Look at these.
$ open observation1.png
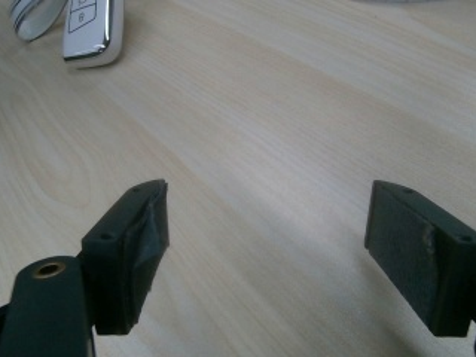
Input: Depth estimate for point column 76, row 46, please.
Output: Approximately 20.2 centimetres.
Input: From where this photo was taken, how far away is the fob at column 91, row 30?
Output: Approximately 20.1 centimetres.
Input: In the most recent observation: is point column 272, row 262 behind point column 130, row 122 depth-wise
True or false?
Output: False.
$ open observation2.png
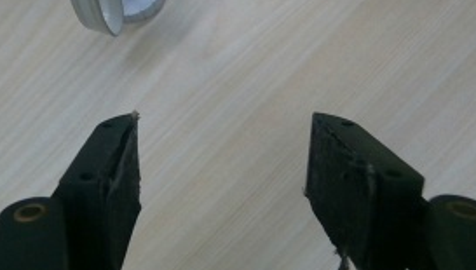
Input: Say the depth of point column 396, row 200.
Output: Approximately 7.4 centimetres.
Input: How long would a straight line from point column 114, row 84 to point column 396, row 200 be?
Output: Approximately 23.1 centimetres.
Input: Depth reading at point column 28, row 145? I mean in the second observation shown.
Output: Approximately 26.0 centimetres.
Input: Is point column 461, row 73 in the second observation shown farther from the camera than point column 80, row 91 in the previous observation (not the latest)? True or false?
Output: True.
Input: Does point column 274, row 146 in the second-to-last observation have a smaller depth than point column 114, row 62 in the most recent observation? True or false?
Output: True.
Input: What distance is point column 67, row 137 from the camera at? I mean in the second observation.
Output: Approximately 26.3 centimetres.
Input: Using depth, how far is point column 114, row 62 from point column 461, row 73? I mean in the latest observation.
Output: Approximately 25.1 centimetres.
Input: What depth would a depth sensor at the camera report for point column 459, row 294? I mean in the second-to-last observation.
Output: Approximately 6.8 centimetres.
